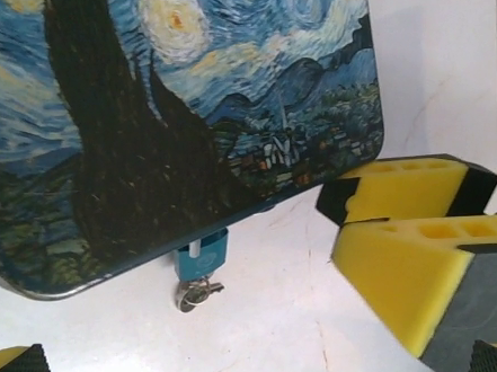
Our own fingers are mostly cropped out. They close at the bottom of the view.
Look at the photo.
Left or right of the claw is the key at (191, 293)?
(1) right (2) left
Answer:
2
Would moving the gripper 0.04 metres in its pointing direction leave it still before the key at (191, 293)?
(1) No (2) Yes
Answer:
2
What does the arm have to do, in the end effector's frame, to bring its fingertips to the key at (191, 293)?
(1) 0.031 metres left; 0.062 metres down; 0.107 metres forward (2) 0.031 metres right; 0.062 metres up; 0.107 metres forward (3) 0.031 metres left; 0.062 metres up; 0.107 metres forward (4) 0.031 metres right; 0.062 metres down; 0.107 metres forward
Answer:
1
